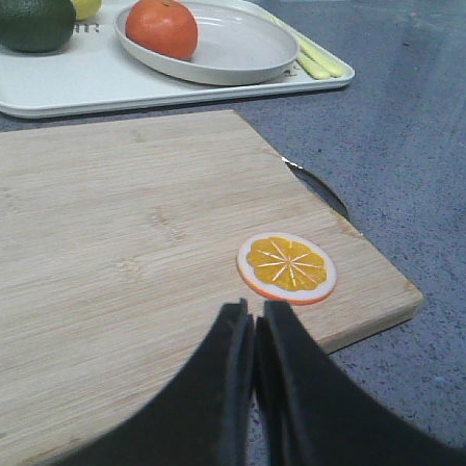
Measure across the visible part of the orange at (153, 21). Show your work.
Actual size ≈ 6.7 cm
Endpoints: (129, 14), (196, 36)
Size in pixels = √((196 - 129)² + (36 - 14)²) = 71 px
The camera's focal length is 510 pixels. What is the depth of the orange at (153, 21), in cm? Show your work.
Distance = focal length × actual size / size in pixels = 510 × 6.7 / 71 = 48.1 cm
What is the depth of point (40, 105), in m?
0.40
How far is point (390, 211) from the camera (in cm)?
39.3
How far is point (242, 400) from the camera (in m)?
0.09
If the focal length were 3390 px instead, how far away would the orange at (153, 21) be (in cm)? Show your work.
Distance = focal length × actual size / size in pixels = 3390 × 6.7 / 71 = 319.9 cm
